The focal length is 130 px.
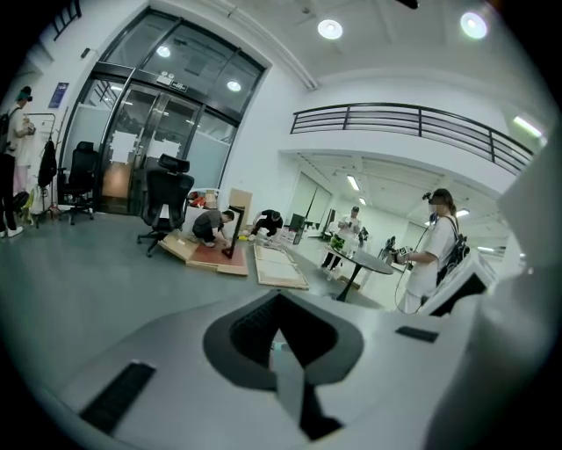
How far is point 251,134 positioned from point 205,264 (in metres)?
2.678

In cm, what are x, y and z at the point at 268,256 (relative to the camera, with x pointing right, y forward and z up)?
(-22.7, 224.0, -53.2)

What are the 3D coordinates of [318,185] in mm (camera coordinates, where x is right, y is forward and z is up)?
(1440, 4960, 1547)

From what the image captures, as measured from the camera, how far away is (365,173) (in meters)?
3.088

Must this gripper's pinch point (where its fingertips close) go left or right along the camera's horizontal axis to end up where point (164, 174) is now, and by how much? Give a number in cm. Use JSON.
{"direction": "left", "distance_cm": 114.5}

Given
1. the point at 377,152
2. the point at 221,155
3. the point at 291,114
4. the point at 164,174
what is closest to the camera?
the point at 164,174

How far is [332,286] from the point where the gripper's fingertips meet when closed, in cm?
216.6

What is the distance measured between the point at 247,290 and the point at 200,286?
479mm

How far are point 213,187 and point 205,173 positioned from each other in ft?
1.164

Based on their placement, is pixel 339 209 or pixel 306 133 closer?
pixel 306 133

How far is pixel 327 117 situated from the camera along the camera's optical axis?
7.851 feet

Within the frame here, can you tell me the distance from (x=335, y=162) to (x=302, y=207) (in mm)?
2030

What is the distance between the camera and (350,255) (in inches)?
46.87

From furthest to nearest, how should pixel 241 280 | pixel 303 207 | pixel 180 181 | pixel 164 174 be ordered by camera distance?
pixel 303 207
pixel 241 280
pixel 180 181
pixel 164 174

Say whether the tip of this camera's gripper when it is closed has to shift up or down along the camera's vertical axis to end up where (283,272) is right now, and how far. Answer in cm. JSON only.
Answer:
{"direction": "down", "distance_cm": 63.1}

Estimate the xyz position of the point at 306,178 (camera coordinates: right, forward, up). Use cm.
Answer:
(89.2, 445.7, 163.5)

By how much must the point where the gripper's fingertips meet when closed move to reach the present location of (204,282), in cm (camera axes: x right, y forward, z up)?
(-79.6, 107.0, -53.1)

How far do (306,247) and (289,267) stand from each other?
209.4 centimetres

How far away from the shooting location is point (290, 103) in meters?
2.731

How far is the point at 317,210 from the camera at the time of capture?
203.03 inches

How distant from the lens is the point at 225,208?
8.956 feet

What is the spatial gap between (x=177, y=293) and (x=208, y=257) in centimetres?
66.1

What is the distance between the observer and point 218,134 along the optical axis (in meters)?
2.313

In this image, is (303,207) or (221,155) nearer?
(221,155)

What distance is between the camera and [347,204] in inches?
188.62

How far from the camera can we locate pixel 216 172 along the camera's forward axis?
2568mm
